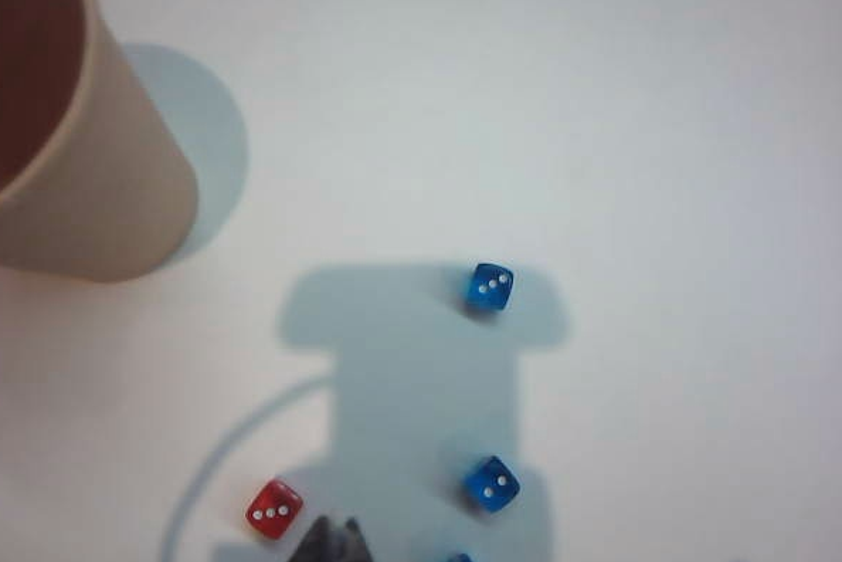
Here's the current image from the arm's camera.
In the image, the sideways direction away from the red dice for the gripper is right.
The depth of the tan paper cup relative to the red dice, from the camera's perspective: closer.
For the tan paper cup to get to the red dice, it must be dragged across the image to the right.
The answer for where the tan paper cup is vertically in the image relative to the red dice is up.
